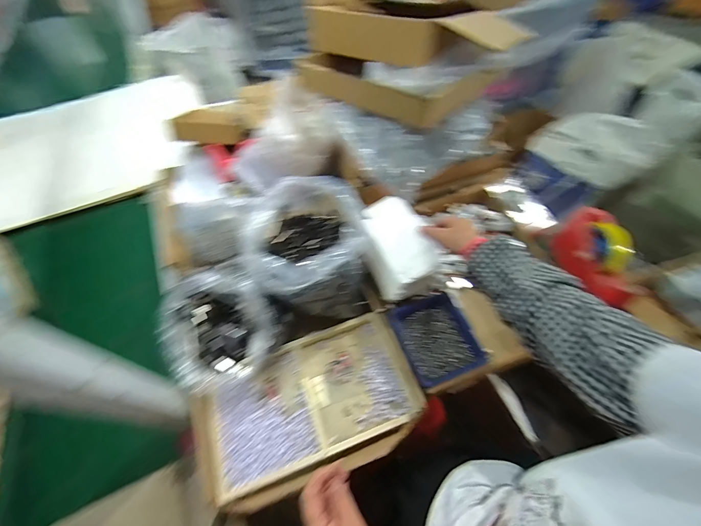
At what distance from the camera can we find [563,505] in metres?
0.221

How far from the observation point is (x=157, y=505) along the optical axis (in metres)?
0.470

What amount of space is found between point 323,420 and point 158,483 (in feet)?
0.892

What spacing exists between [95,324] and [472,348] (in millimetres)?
898

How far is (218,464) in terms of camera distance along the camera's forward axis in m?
0.475

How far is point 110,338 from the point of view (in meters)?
0.803

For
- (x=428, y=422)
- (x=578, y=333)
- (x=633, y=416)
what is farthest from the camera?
(x=428, y=422)

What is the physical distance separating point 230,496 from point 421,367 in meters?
0.349

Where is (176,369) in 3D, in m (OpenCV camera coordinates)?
(-0.288, 0.176, 0.510)

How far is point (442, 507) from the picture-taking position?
369 millimetres

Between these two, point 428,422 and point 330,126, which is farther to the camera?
point 428,422

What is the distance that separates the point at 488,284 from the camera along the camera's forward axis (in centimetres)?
43.5

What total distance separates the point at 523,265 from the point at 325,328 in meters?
0.355

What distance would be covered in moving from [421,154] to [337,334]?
40.4 centimetres

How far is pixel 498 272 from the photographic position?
0.426 metres

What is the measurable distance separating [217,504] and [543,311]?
1.710ft

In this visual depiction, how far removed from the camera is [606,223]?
1.824 ft

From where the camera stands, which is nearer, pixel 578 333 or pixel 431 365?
pixel 578 333

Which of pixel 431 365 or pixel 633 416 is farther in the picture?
pixel 431 365

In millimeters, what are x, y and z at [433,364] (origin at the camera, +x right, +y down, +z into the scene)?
(143, 174, 532)

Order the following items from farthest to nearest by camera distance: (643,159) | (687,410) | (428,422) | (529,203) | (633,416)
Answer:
1. (643,159)
2. (428,422)
3. (529,203)
4. (633,416)
5. (687,410)

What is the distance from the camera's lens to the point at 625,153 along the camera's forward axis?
1086 mm

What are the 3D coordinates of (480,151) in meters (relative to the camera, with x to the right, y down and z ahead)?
(0.280, -0.239, 0.660)
